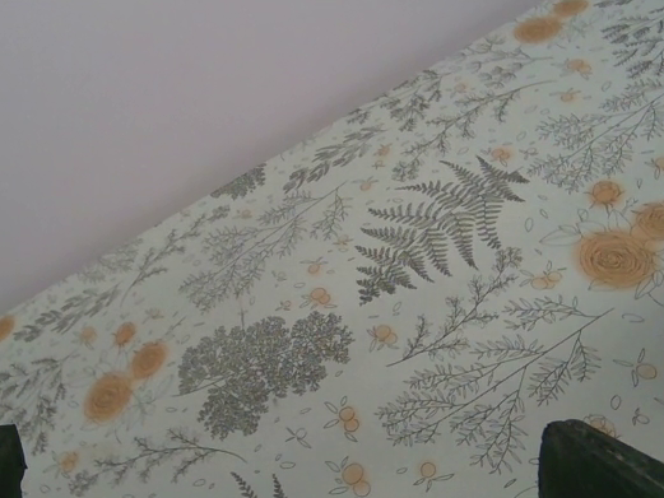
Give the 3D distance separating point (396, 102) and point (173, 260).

About 25.1 centimetres.

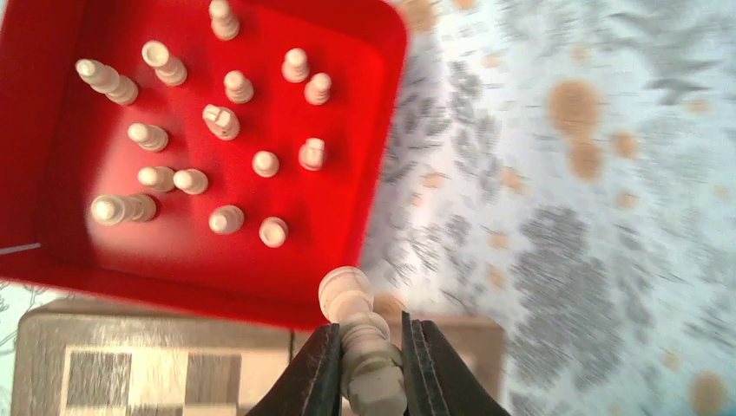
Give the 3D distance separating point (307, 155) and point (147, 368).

About 15.2 centimetres.

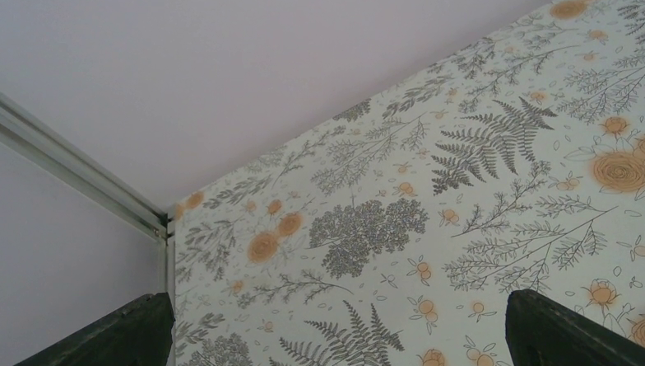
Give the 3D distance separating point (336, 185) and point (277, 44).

About 18.5 centimetres.

